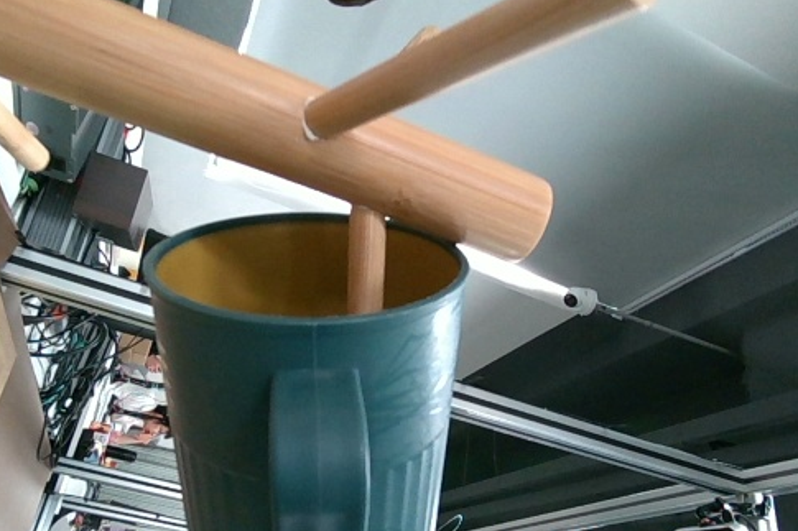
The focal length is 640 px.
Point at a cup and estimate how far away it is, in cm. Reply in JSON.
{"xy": [311, 408], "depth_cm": 12.1}
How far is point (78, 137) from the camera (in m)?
0.684
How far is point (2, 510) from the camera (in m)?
1.213
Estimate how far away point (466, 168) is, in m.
0.157
